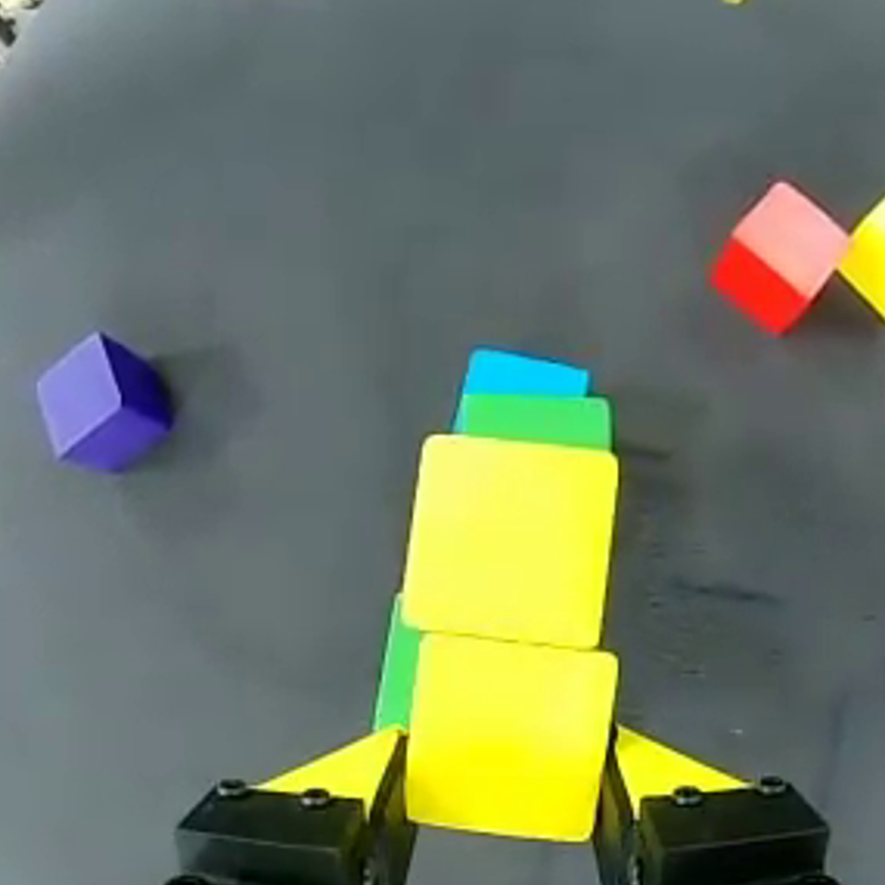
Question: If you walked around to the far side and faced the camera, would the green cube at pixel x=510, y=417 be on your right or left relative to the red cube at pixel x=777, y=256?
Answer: right

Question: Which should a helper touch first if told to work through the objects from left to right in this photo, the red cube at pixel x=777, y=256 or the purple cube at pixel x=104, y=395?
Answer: the purple cube

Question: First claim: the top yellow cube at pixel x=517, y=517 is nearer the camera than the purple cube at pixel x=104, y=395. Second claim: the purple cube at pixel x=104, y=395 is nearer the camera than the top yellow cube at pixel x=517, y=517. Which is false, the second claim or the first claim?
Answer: the second claim

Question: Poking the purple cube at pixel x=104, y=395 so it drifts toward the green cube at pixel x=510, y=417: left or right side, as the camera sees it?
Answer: left

